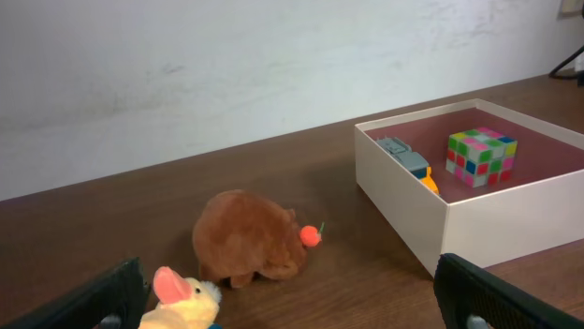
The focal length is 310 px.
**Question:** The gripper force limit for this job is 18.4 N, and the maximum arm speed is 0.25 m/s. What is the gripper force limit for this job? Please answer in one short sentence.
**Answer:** The gripper force limit is 18.4 N.

**Question:** How distant is the brown plush at pixel (246, 239) from the cube at pixel (480, 156) (mm)? Reply in plain English.
**Answer:** Roughly 303mm.

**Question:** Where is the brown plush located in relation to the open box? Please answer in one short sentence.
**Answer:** The brown plush is on the table to the left of the open box.

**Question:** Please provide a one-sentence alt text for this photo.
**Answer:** Two plush toys rest on a brown surface beside an open white box holding a colourful puzzle cube and another object.

**Question:** Give me the depth of the point at (219, 307). (in mm) Reply in plain English.
**Answer:** It's 293mm away.

**Question:** Next, the distance between the yellow plush at pixel (176, 299) and the point at (219, 307). (in mm) Reply in plain English.
**Answer:** About 60mm apart.

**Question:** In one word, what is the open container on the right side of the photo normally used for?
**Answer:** Storage

